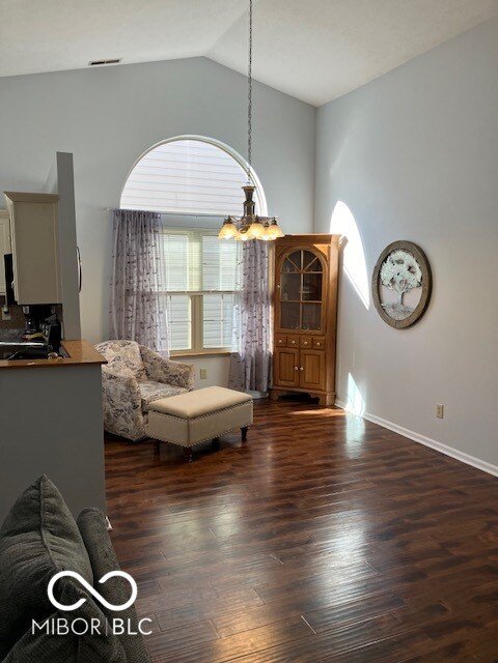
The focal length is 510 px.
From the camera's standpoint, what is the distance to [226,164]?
5934mm

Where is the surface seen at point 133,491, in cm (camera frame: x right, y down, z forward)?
(-81, 112, 361)

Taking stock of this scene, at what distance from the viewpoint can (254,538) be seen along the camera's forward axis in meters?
2.99

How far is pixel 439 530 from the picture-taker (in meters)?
3.07

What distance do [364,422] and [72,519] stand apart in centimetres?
428

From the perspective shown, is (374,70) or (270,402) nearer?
(374,70)

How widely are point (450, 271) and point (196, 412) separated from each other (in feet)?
7.95

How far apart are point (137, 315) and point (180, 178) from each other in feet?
5.29

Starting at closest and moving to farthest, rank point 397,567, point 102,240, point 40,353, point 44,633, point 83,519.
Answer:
point 44,633
point 83,519
point 397,567
point 40,353
point 102,240

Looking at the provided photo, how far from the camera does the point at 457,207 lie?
4.23 meters

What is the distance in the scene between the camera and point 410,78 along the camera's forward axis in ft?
15.3

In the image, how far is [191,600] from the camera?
241 centimetres

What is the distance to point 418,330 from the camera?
4.69 m

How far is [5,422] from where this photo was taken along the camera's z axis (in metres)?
2.73

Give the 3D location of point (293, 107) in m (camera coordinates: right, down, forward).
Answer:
(0.52, -2.66, 6.10)

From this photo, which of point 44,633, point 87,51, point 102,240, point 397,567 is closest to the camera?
point 44,633

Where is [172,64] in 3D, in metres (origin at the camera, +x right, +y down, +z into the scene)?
(-0.81, -2.84, 5.47)

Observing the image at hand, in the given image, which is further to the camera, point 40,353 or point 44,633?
point 40,353

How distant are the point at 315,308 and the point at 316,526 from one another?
323cm

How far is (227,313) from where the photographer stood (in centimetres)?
611

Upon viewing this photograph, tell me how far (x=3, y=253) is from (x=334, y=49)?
3.54 metres

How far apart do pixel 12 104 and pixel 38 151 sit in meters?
0.46
